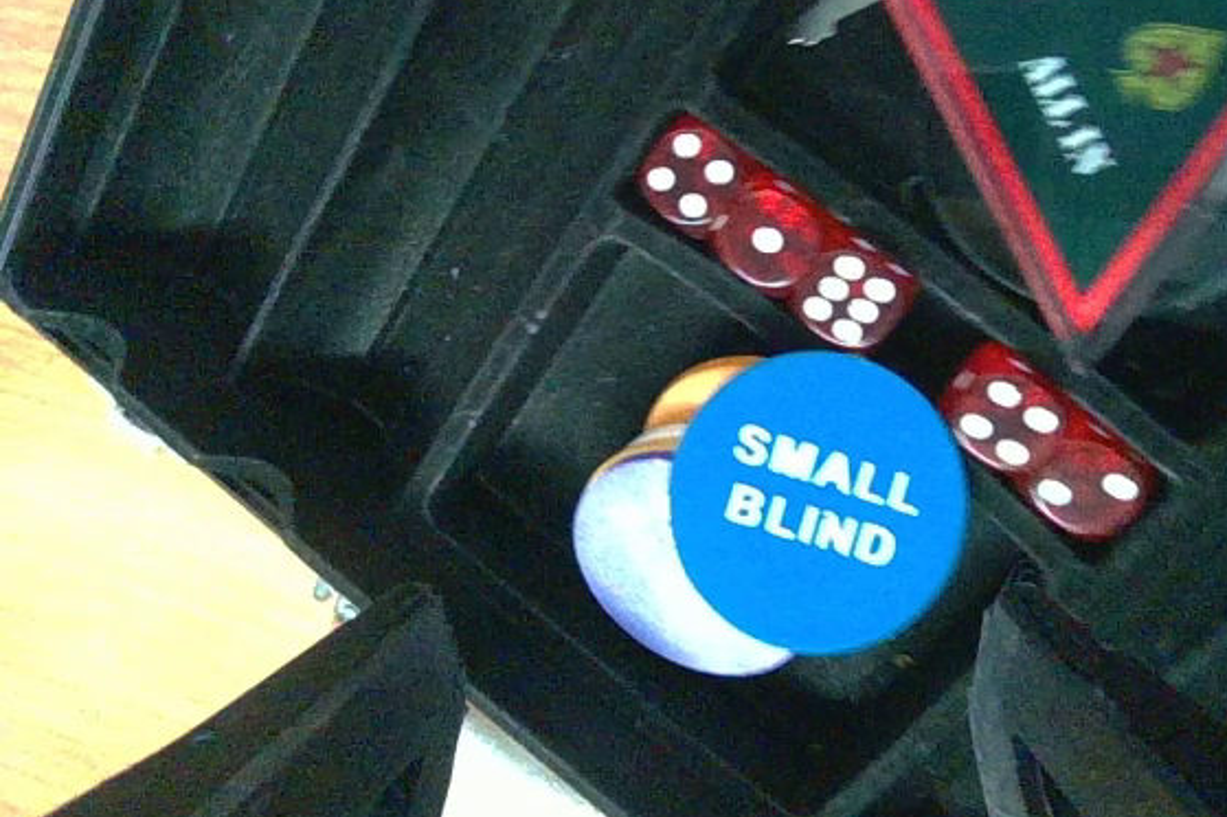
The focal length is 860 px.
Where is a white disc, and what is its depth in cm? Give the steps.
Position in the image: (624, 567)
Edge pixels: (601, 476), (722, 675)
Span in the image = √((722 − 601)² + (675 − 476)²) = 233 px
Real span ≈ 4.3 cm
Depth = focal length × real span ÷ span in the image = 860 × 4.3 ÷ 233 = 15.9 cm
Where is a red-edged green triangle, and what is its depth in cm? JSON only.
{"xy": [1122, 102], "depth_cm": 12.2}
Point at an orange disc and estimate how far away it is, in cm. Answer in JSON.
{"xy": [692, 385], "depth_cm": 15.0}
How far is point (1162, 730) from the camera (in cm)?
6.0
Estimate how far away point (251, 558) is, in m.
0.21
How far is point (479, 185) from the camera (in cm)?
16.5
